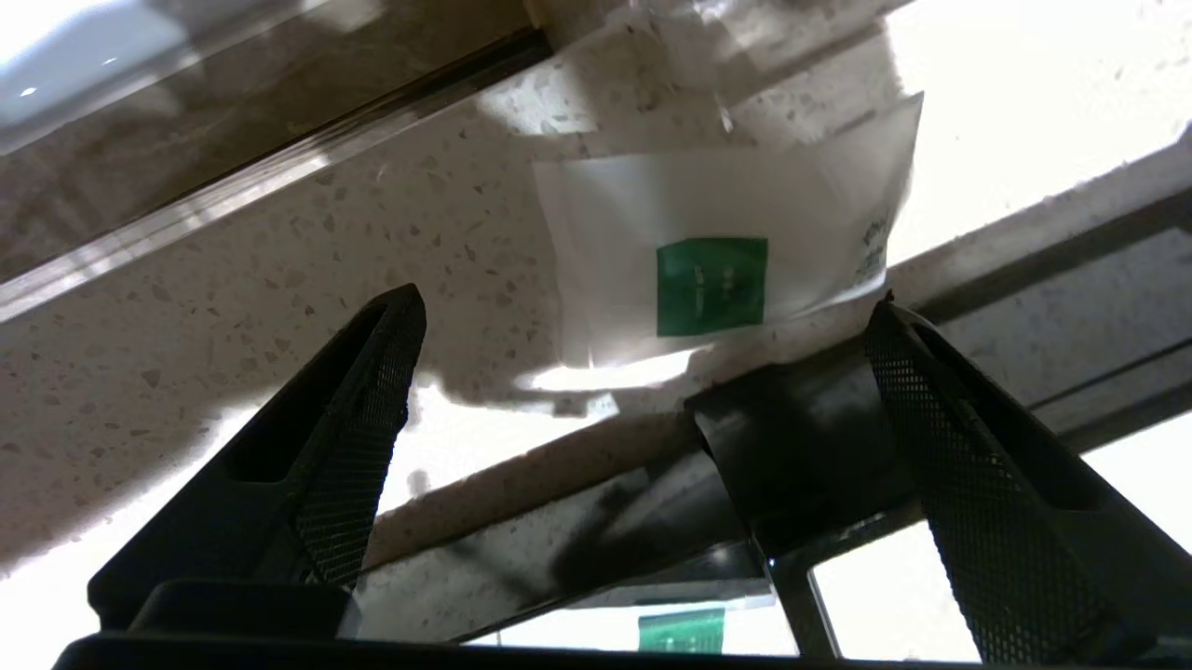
I'm wondering whether the green label is less wide than 0.047 m. Write 1 for yes and 0 for no.
1
